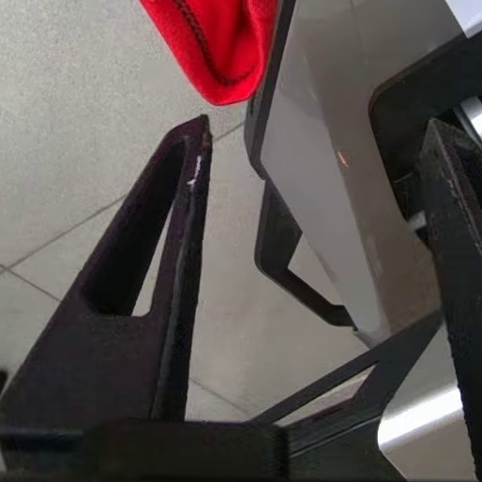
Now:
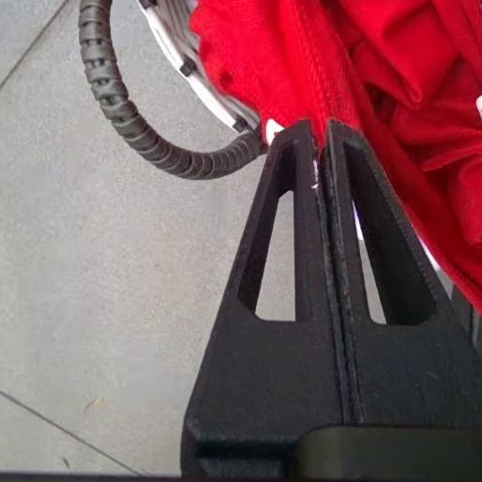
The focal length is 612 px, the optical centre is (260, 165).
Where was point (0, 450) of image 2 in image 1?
out of view
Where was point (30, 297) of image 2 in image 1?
out of view
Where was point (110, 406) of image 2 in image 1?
out of view
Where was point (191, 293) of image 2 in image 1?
out of view
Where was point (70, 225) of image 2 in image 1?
out of view
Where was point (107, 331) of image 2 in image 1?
out of view
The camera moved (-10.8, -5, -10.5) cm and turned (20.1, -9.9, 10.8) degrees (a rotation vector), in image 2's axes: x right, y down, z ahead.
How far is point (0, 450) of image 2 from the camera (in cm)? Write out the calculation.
Same point in image 1: out of view, so can't triangulate
Depth ≈ 79.2 cm
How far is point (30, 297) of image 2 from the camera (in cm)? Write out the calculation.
Same point in image 1: out of view, so can't triangulate
Depth ≈ 71.7 cm
